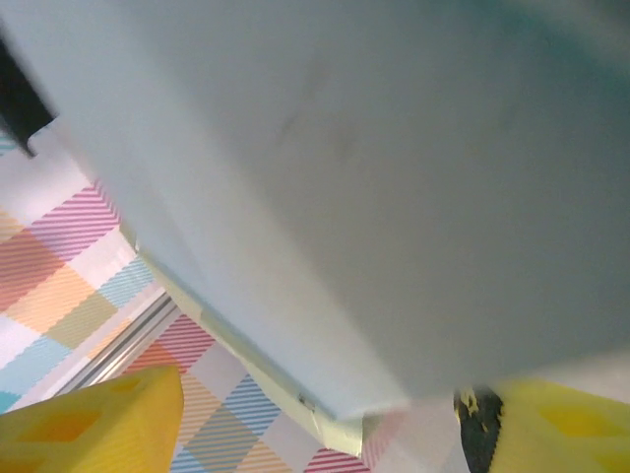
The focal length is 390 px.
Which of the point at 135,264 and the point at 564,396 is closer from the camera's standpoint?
the point at 564,396

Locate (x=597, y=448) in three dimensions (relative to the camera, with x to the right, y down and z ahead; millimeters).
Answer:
(43, 32, 58)

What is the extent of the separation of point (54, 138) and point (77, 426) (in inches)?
15.99

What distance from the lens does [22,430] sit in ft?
0.21

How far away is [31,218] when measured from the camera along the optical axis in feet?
1.38

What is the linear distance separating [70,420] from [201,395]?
2.187 ft

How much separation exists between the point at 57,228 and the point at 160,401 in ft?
1.51

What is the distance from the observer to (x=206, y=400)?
0.67 metres

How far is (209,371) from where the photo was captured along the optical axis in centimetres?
69.7

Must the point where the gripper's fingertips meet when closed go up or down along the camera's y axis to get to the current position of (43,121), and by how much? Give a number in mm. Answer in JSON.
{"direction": "up", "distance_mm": 91}

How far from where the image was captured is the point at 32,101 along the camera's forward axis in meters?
0.17

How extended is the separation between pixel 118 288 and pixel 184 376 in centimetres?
20.2

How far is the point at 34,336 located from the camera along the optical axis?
52.9 cm

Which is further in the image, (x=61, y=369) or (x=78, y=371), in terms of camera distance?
(x=78, y=371)

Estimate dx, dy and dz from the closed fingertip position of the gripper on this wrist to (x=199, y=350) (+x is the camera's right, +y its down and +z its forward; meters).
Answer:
(-0.207, 0.173, 0.622)

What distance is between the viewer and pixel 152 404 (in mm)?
78

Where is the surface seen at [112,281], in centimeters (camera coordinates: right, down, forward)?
(-30.4, 6.7, 59.1)

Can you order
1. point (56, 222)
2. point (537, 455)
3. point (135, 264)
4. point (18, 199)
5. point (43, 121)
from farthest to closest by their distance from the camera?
point (135, 264) > point (56, 222) > point (18, 199) > point (43, 121) > point (537, 455)

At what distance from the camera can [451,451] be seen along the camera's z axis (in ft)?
0.74

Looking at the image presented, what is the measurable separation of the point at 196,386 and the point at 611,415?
2.319 feet

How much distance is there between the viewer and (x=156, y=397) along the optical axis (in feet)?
0.26

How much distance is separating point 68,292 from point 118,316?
5.56 inches

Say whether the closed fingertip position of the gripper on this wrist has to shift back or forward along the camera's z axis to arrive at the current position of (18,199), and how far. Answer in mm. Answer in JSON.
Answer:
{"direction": "forward", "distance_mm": 303}

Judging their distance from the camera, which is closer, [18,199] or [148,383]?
[148,383]

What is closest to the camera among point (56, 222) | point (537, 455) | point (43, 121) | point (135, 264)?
point (537, 455)

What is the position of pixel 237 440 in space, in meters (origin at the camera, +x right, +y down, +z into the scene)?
(-0.121, 0.339, 0.641)

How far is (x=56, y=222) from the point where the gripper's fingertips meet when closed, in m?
0.47
